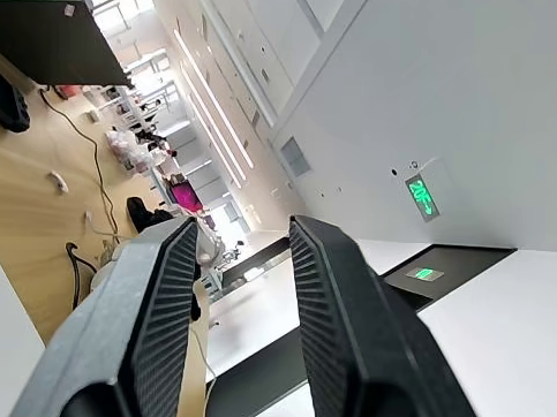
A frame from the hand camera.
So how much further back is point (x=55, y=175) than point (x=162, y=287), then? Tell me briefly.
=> From the camera, point (x=55, y=175) is more distant than point (x=162, y=287) by 553 millimeters.
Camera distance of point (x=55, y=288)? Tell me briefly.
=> The camera is separated from point (x=55, y=288) by 423 millimeters.
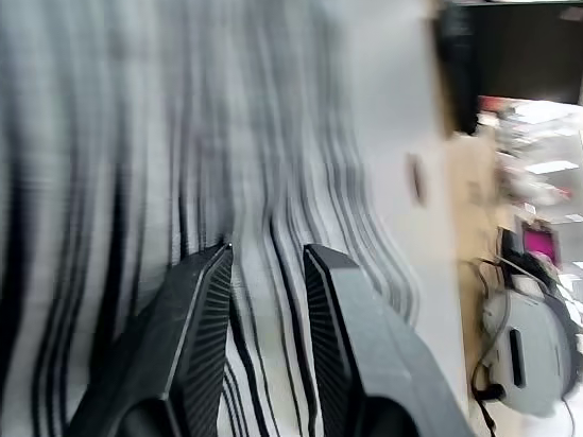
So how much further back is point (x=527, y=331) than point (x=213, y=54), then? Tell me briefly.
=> From the camera, point (x=527, y=331) is more distant than point (x=213, y=54) by 322 millimeters.
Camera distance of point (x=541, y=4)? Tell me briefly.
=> The camera is separated from point (x=541, y=4) by 530 millimeters.
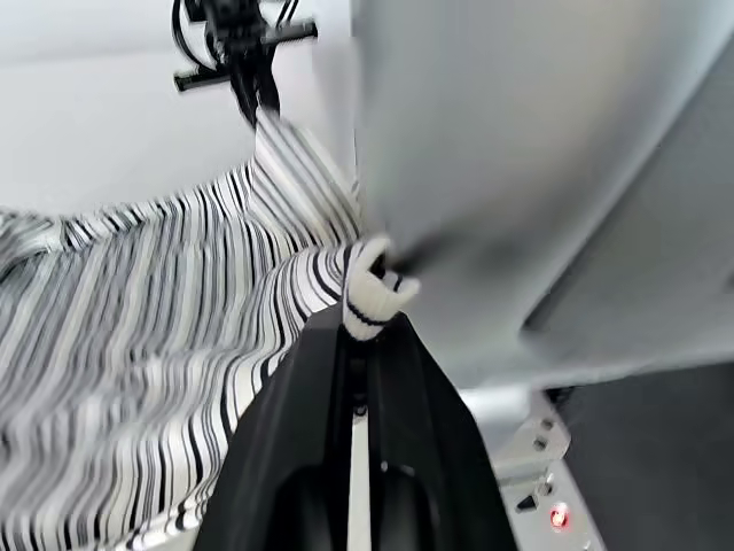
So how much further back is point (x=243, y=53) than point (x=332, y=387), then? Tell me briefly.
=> From the camera, point (x=243, y=53) is more distant than point (x=332, y=387) by 224 millimeters.
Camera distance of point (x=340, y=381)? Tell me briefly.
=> The camera is separated from point (x=340, y=381) by 63 millimeters.
